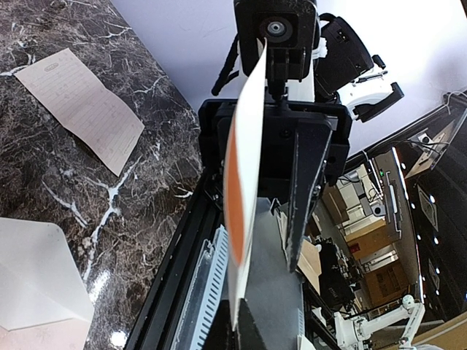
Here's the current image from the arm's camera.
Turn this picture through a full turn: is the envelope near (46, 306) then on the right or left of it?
left
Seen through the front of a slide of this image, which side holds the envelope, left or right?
left
